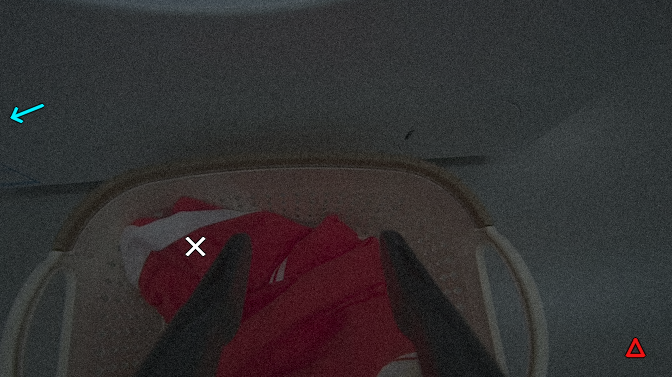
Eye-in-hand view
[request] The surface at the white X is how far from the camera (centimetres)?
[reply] Around 22.7 cm.
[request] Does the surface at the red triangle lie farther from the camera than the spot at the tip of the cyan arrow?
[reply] Yes.
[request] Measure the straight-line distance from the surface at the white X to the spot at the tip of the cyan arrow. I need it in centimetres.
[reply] Around 14.8 cm.
